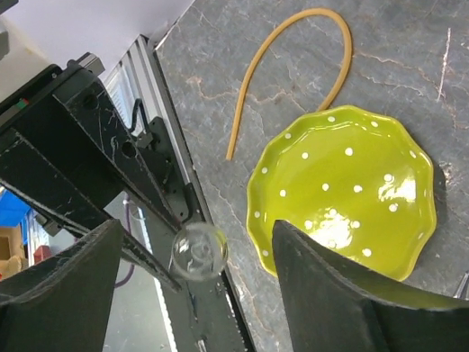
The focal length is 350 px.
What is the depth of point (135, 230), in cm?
60.1
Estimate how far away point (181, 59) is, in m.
0.597
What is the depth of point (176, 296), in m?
0.504
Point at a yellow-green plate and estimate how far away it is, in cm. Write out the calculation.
Pixel: (346, 175)
Edges: (247, 188), (432, 194)
Size in pixels = √((432 - 247)² + (194 - 188)²) = 185 px
True size ≈ 18.9 cm
Distance from the camera = focal length × true size / size in pixels = 350 × 18.9 / 185 = 35.8 cm
